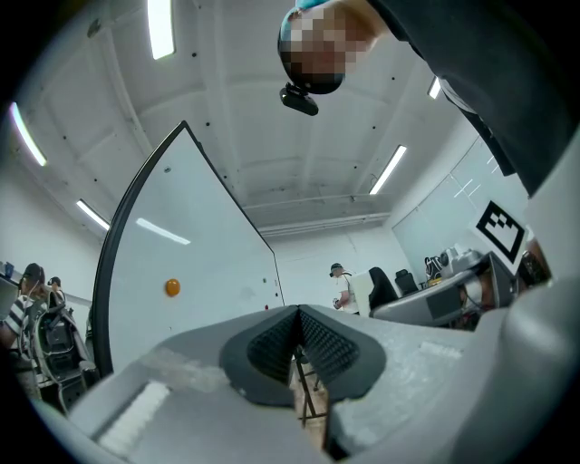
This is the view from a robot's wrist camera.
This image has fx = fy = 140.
(1) So how far away from us is pixel (x=321, y=192) in this picture in m?
Solution: 3.22 metres
(2) Range to pixel (x=393, y=259) in m?
Solution: 3.15 metres
(3) Which of these is closer to the viewer: pixel (x=218, y=303) or pixel (x=262, y=190)?
Solution: Pixel (x=218, y=303)
